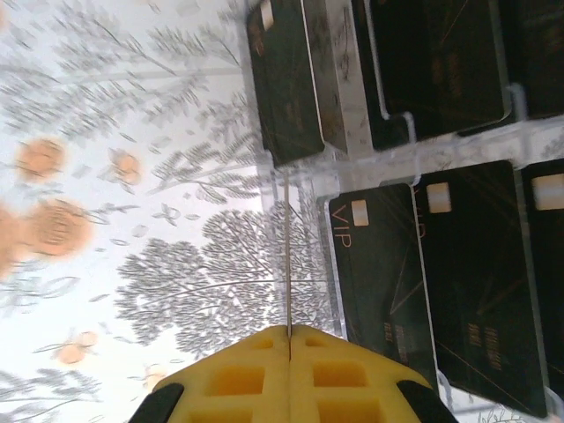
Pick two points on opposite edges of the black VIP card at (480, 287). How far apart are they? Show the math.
True span ~ 8.3 cm
Edge pixels: (464, 167), (496, 401)
Span in pixels = sqrt((496 - 464)**2 + (401 - 167)**2) = 236 px
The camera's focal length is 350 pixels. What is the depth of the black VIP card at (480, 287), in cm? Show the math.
Distance = focal length * true span / span in pixels = 350 * 8.3 / 236 = 12.3 cm
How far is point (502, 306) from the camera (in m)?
0.12
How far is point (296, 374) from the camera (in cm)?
6.5
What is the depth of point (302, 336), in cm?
8.2
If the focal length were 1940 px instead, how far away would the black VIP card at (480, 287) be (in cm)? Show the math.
Distance = focal length * true span / span in pixels = 1940 * 8.3 / 236 = 68.2 cm
